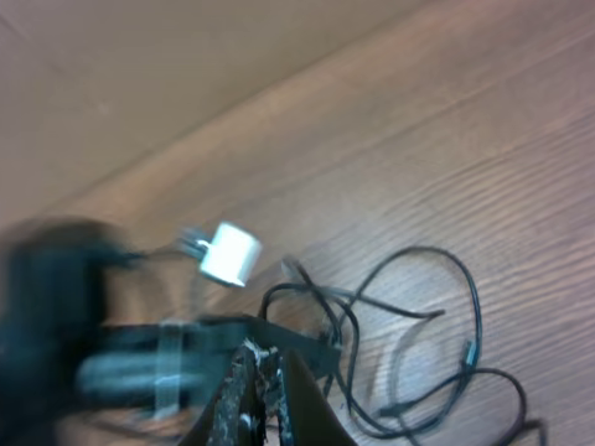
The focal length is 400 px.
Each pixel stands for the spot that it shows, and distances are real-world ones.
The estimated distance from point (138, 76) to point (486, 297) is 0.485 m.
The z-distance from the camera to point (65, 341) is 0.225 m.
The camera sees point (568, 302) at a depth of 0.408 m.
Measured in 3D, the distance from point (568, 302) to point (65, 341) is 0.441 m.
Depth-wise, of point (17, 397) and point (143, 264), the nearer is point (17, 397).
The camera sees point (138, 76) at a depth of 0.499 m.
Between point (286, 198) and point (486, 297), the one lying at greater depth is point (286, 198).
